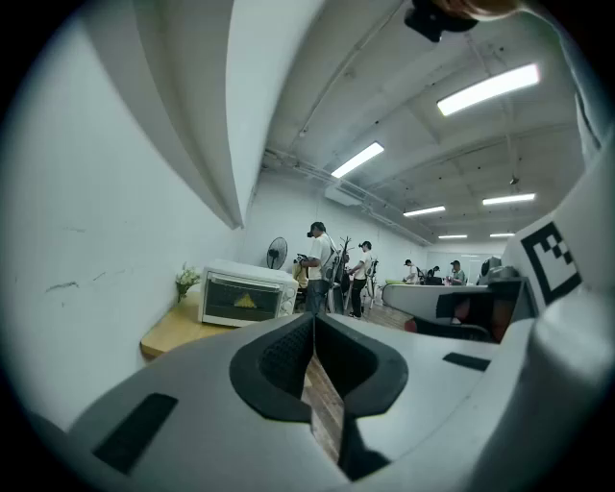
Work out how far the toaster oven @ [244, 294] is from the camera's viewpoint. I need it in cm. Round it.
63 centimeters or so.
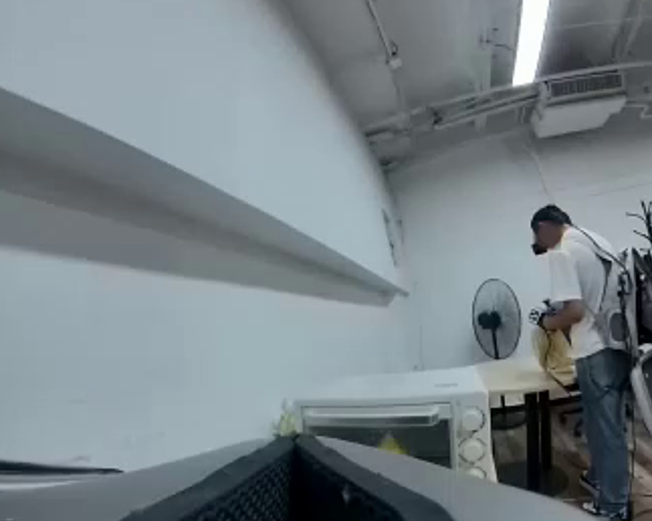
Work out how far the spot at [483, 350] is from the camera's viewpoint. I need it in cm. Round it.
297 centimeters or so.
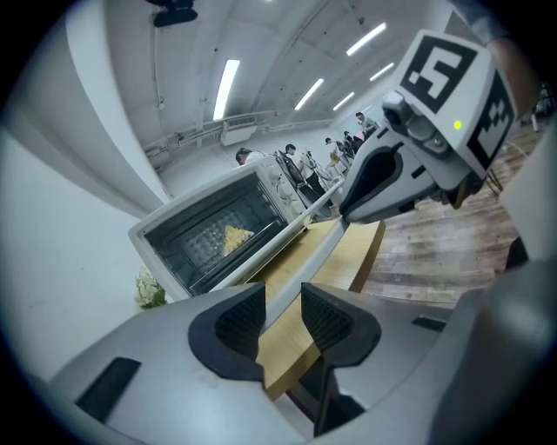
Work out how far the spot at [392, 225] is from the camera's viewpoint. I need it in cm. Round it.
110 centimeters or so.
